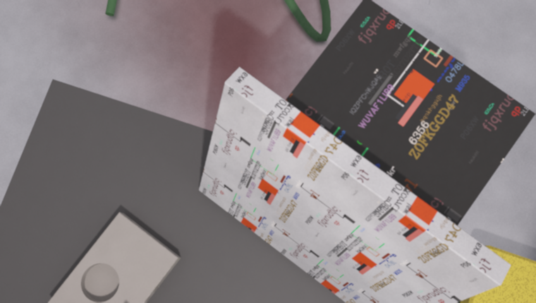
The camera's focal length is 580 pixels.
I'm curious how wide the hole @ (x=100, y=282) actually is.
2.5 cm.
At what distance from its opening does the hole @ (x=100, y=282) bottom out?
0.8 cm.
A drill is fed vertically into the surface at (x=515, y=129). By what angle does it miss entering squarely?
0 degrees.
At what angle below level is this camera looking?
80 degrees.
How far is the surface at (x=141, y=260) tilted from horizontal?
0 degrees.
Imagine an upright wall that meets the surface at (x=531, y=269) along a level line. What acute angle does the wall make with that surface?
90 degrees.
